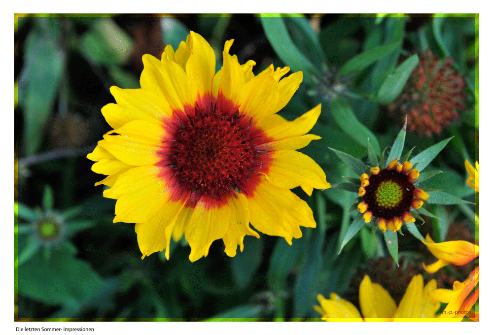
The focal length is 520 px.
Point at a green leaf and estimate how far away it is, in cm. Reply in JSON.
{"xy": [39, 81], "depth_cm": 25.7}
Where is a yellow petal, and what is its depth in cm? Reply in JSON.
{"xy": [135, 107], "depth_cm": 15.7}
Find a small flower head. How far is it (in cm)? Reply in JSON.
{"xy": [430, 96], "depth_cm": 18.6}
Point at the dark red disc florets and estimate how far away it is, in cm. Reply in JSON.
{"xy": [212, 152], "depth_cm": 16.4}
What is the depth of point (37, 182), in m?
0.270
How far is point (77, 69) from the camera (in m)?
0.272
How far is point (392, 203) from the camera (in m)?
0.154
